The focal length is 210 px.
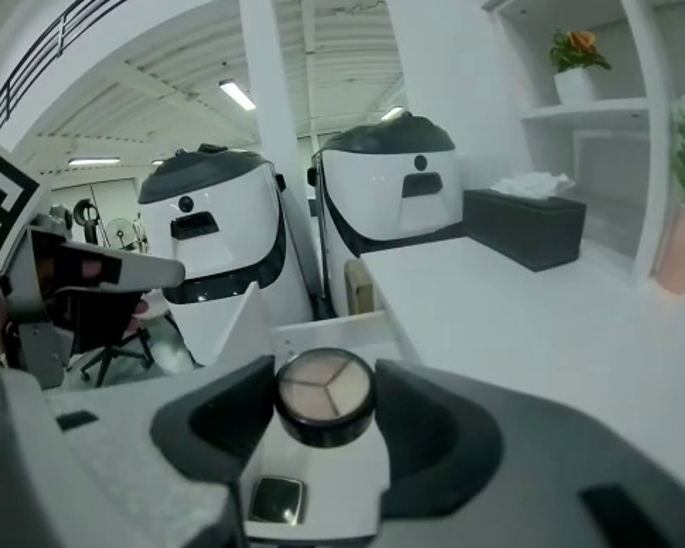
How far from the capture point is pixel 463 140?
0.78 meters

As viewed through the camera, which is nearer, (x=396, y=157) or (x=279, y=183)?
(x=396, y=157)

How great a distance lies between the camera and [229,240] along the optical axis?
0.64 meters

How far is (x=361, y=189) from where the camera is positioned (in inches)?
26.51

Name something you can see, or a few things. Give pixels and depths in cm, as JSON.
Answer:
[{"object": "round black makeup compact", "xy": [324, 395], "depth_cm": 8.4}]

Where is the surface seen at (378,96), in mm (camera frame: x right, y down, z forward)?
(792, -3572, 3534)

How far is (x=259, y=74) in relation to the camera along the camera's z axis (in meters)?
0.93

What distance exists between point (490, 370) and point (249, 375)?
0.18m

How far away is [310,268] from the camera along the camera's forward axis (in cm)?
143.8

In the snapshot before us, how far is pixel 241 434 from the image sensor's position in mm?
65

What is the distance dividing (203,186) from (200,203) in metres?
0.05

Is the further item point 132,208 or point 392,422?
point 132,208

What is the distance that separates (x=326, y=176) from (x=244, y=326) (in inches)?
26.83

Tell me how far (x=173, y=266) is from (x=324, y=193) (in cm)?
78.0

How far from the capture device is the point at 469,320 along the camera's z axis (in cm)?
20.8

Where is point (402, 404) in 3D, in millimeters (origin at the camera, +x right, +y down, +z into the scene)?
(22, 48, 72)

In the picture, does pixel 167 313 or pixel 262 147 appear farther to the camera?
pixel 262 147

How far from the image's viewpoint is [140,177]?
10.302 ft
